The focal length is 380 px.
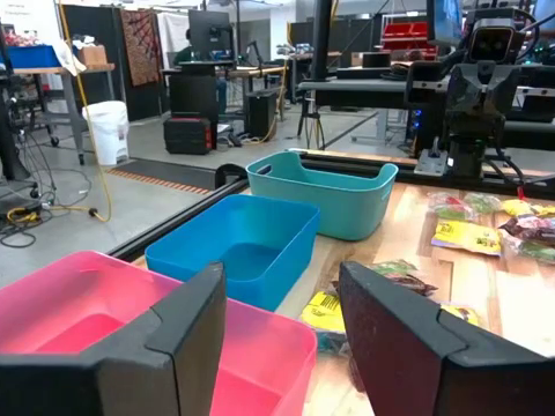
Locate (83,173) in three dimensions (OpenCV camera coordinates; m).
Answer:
(-1.959, -0.344, 3.632)

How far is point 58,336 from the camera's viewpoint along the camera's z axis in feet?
1.096

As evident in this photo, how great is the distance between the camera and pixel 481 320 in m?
0.365

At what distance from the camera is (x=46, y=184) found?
128.29 inches

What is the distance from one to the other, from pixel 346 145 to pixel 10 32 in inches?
144.71

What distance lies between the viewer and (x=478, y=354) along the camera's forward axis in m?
0.060

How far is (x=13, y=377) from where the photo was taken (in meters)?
0.033

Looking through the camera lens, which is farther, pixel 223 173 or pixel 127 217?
pixel 127 217

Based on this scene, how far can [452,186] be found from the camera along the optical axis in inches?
27.93

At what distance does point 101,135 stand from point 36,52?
0.927 m

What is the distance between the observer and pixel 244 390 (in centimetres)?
28.6

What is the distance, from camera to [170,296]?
0.258ft

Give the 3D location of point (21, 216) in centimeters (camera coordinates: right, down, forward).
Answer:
(-193.3, 6.6, 266.4)

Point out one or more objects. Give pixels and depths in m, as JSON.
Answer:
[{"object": "pink bin", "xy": [49, 324], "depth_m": 0.332}]

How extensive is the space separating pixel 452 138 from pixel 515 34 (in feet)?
0.714

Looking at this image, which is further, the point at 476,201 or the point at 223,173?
the point at 223,173

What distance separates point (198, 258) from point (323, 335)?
0.588 feet

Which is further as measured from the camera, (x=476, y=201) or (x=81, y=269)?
(x=476, y=201)
